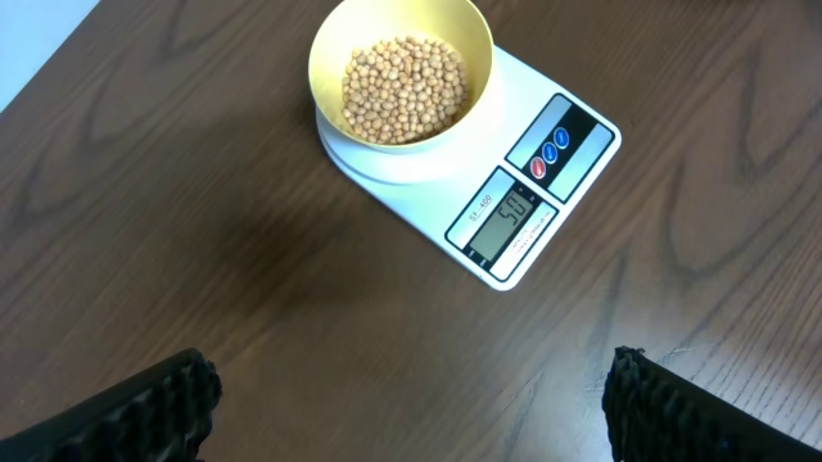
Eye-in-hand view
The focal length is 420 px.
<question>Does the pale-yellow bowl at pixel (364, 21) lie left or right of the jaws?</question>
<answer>left</answer>
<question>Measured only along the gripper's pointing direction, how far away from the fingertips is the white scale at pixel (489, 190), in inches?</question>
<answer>8.5 inches</answer>
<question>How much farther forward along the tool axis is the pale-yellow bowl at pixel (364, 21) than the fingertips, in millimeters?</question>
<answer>256 millimeters</answer>
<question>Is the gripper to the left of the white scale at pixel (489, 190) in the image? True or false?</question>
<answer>true</answer>
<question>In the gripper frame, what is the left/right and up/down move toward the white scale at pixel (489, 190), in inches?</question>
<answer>right: 2.2 inches and down: 1.4 inches</answer>
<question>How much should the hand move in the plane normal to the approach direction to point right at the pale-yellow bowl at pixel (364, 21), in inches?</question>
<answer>left: 1.4 inches and up: 3.0 inches</answer>
